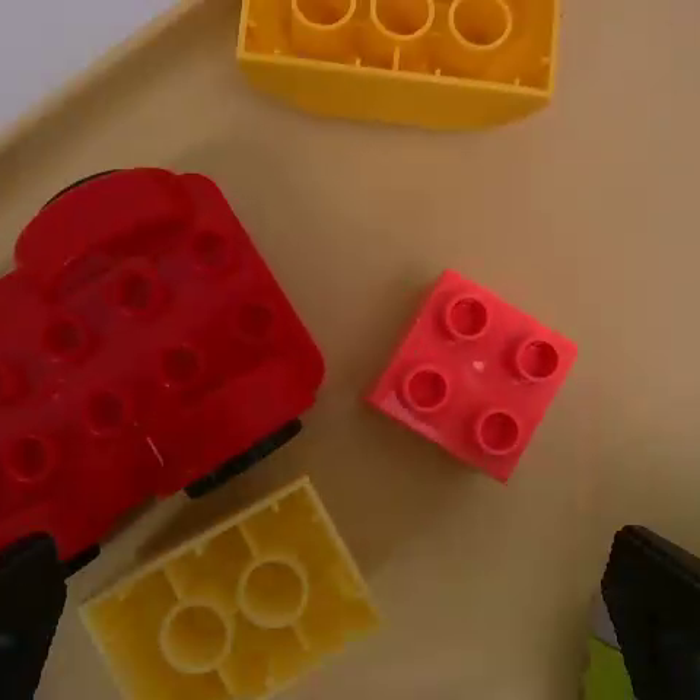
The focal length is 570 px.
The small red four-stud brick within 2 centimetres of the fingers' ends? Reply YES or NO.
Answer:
NO
